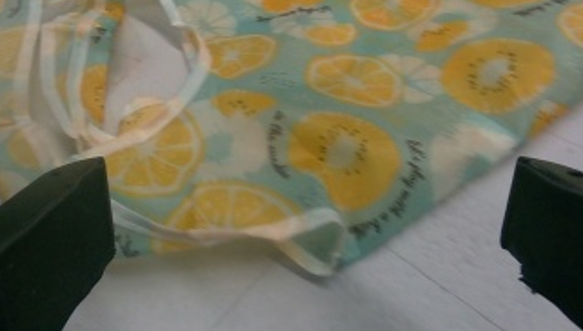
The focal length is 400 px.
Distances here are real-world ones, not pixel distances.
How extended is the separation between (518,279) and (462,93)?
0.085 meters

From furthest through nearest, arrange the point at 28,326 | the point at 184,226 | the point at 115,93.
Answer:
the point at 115,93
the point at 184,226
the point at 28,326

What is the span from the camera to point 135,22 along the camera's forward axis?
26.5cm

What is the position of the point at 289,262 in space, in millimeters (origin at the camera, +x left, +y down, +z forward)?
(1, 39, 160)

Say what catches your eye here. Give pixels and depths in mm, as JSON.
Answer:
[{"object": "bag", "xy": [358, 84], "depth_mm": 201}]

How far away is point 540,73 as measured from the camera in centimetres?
18.7

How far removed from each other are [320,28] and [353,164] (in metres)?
0.108

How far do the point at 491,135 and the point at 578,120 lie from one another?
49 mm

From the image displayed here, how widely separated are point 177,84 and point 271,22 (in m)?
0.070

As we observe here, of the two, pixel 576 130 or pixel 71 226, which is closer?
pixel 71 226

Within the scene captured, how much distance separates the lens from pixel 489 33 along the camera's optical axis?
8.19 inches

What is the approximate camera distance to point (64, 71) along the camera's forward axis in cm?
20.8

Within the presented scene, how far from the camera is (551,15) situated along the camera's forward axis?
0.667 feet

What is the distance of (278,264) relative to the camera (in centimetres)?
16.0

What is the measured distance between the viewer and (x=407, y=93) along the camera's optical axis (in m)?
0.194

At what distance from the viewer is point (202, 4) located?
259 mm

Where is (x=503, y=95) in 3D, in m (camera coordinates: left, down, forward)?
(-0.097, -0.032, 0.185)

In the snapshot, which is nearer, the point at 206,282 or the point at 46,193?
the point at 46,193
